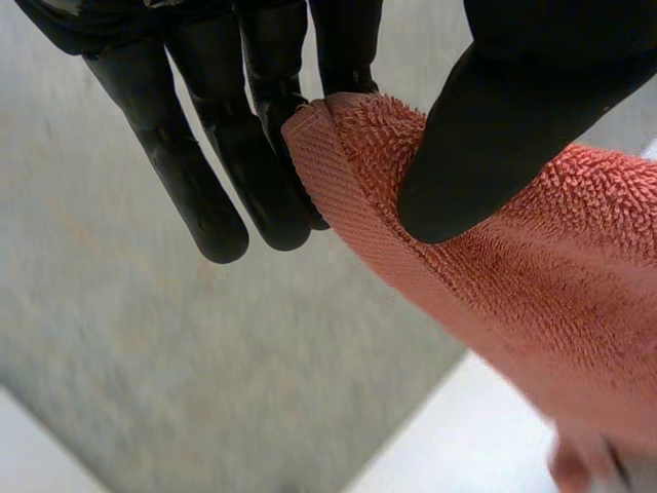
(1) What distance is the surface at (53, 412) from the camera at?
Solution: around 593mm
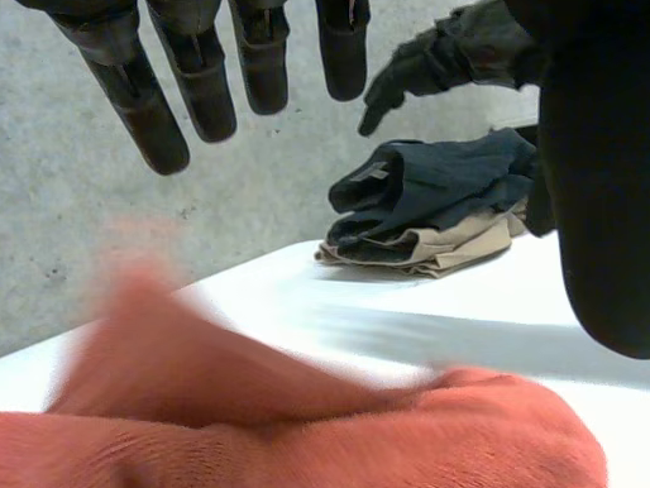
(2) What distance is the surface at (398, 152) from the camera at?
Solution: around 517mm
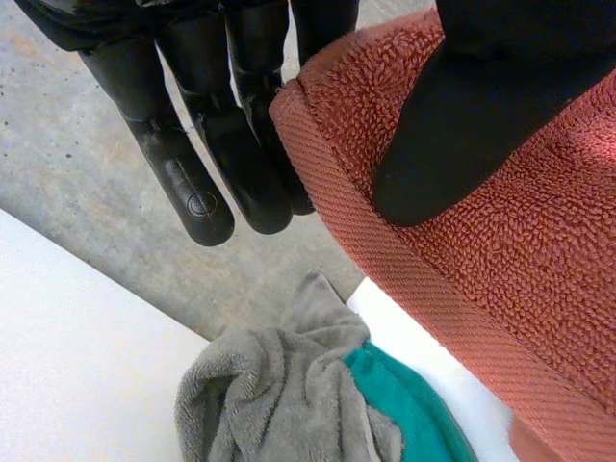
(3) What distance is the surface at (22, 238) from the camera at?
Solution: around 524mm
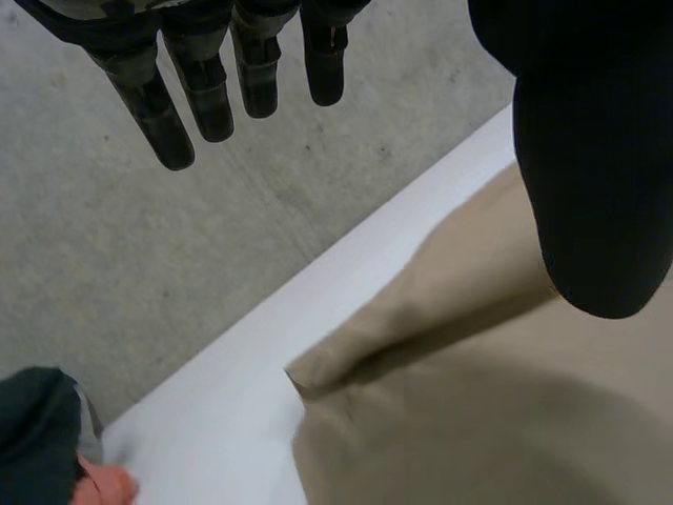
(4) What distance is the surface at (236, 351) from the camera at?
Solution: around 522mm
